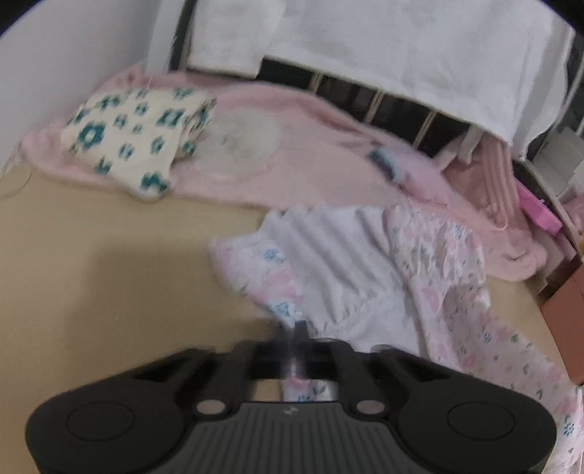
[INFO] range to the spot at pixel <125, 171> (centimeters): 21.4
[INFO] range to the spot at pixel <179, 146> (centimeters): 22.7
[INFO] range to the spot at pixel <502, 300> (centimeters): 30.3
[INFO] range to the spot at pixel <341, 313> (centimeters): 18.6
[INFO] range to the spot at pixel <348, 186> (centimeters): 32.0
[INFO] range to the spot at pixel <353, 434> (centimeters): 5.0
